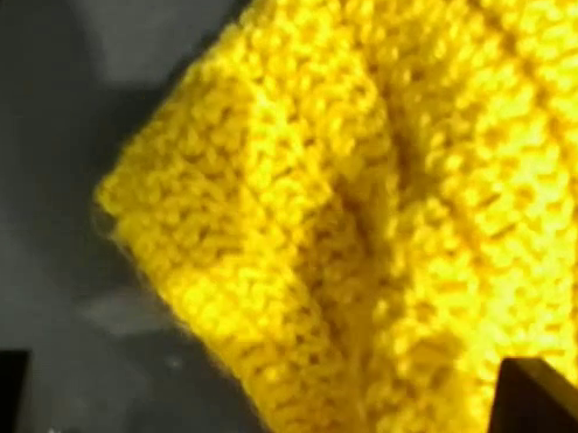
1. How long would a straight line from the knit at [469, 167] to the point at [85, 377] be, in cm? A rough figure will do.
12
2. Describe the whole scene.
A bright yellow knitted fabric with visible stitches and soft folds fills most of the view, with one corner pointing left. Behind it is a blurry dark grey surface with some paler patches. Black shapes, probably the gripper's fingertips, poke in at the lower left and lower right edges.
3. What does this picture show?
It shows a close-up of a bright yellow knitted fabric lying over a dark grey surface.
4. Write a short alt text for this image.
Close-up of a folded yellow knit on a dark background.
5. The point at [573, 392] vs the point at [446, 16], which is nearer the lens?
point at [573, 392]
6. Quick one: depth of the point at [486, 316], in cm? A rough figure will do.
21
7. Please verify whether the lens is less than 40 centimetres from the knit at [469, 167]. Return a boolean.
true
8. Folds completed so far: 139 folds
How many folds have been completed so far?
139 folds
